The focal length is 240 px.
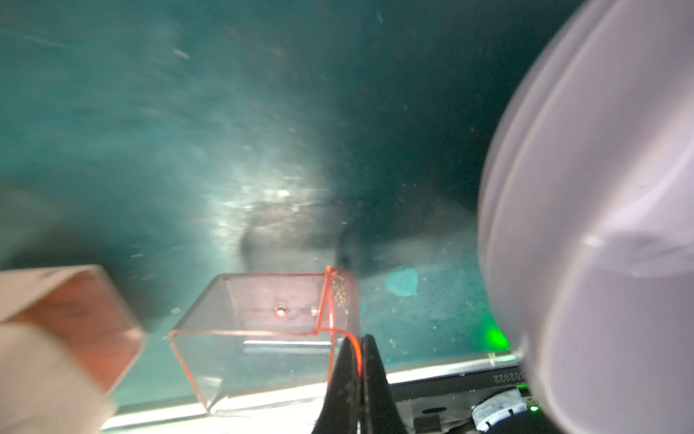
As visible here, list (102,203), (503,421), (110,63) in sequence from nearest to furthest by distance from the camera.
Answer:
(110,63) → (102,203) → (503,421)

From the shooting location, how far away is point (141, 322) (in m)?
0.132

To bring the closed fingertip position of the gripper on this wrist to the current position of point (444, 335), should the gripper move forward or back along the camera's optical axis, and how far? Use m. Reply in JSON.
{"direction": "forward", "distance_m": 0.043}

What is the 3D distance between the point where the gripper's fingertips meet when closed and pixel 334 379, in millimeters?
24

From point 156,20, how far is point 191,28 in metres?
0.010

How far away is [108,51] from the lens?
0.077 m

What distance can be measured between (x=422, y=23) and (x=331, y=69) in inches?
1.19

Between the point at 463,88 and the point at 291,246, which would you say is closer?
the point at 463,88

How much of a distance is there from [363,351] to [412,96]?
0.277 ft

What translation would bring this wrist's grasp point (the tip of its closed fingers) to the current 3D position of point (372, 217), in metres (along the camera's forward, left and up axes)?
(0.009, -0.009, 0.050)

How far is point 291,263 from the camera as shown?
0.115 meters

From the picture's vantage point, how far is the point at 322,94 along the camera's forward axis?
0.083m

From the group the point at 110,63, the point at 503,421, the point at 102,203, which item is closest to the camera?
the point at 110,63

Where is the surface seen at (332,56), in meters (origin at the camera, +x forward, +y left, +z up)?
(0.078, 0.005, 0.047)

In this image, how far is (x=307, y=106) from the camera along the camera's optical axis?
0.084 meters

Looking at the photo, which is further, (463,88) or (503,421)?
(503,421)

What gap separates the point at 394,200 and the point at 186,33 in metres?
0.087

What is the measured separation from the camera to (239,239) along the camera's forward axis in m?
0.109

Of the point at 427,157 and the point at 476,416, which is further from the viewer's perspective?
the point at 476,416

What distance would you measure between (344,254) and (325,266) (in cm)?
1.1

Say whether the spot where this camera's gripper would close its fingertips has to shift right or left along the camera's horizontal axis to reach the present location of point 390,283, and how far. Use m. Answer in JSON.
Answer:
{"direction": "right", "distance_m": 0.020}

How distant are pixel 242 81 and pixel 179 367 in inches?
6.44

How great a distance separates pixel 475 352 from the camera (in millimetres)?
146

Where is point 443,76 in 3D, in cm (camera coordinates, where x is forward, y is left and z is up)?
(8.1, -3.1, 4.3)

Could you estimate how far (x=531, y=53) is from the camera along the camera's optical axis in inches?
3.06

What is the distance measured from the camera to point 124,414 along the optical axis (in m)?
0.173

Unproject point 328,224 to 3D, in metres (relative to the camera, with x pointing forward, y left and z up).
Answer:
(0.105, 0.009, -0.004)
